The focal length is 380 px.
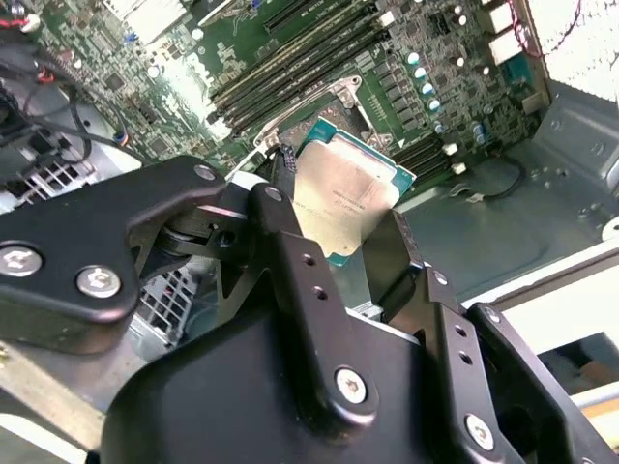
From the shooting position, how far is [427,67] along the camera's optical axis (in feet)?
0.97

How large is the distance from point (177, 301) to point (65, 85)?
215 mm

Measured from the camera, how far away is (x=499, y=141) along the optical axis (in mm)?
327

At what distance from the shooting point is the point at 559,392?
95 millimetres

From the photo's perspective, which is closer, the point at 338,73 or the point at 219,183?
the point at 219,183

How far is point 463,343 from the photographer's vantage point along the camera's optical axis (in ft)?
0.30

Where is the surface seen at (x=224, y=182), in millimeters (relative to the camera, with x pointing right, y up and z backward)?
(-24, 13, -110)

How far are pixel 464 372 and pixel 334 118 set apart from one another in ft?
0.86

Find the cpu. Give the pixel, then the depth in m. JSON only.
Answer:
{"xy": [342, 198], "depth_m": 0.154}

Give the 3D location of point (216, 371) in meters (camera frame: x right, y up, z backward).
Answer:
(-0.015, -0.023, -0.063)

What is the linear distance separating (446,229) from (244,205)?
9.05 inches

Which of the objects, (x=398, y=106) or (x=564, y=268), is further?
(x=398, y=106)

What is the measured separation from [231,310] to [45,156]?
263mm

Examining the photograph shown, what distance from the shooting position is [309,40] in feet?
0.93

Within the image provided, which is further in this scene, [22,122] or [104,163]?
[104,163]

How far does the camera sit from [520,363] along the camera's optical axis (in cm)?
10.1

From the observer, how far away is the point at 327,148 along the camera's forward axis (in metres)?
0.14

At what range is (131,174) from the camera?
0.09 metres
